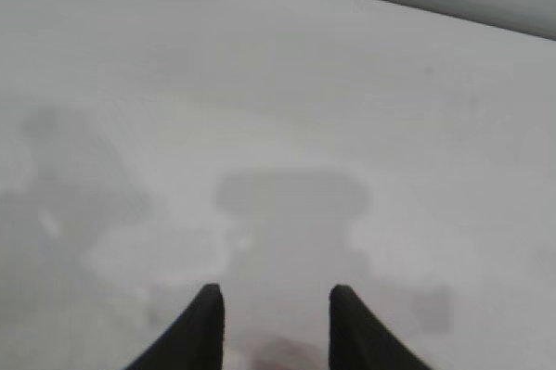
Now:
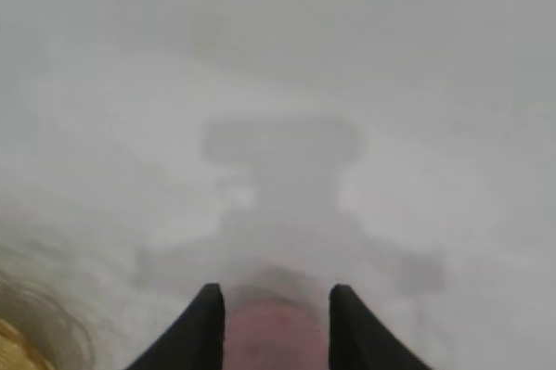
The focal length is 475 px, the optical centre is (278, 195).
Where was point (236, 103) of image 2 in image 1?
[236, 182]
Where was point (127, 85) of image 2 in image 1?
[134, 171]
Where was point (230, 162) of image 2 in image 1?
[232, 238]
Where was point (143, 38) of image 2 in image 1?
[148, 128]
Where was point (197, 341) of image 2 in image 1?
on the gripper
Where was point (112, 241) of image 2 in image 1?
[121, 321]
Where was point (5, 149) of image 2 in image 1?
[19, 237]
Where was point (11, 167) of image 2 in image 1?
[25, 253]
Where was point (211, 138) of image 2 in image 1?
[213, 216]
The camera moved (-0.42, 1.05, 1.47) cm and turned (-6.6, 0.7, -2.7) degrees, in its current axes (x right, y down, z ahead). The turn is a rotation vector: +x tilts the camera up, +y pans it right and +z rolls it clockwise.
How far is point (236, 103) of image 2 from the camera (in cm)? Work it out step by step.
Same point in image 1: (236, 182)
Lens distortion: small
With the camera's turn undone = (236, 182) rotated by (6.6, -0.7, 2.7) degrees = (232, 125)
Parallax in y = 125 - 103 = 22 px
Pixels from centre = 125 - 195 = -70 px
Depth = (focal length * move down - pixels from centre * move ahead) / parallax = (475 * 1.05 - (-70) * 1.47) / 22 = (498.75 - (-102.9)) / 22 = 601.65 / 22 = 27.3 cm
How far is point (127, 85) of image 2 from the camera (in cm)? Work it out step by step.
Same point in image 1: (134, 171)
Lens distortion: small
With the camera's turn undone = (134, 171) rotated by (6.6, -0.7, 2.7) degrees = (128, 108)
Parallax in y = 108 - 85 = 23 px
Pixels from centre = 108 - 195 = -87 px
Depth = (focal length * move down - pixels from centre * move ahead) / parallax = (475 * 1.05 - (-87) * 1.47) / 23 = (498.75 - (-127.89)) / 23 = 626.64 / 23 = 27.2 cm
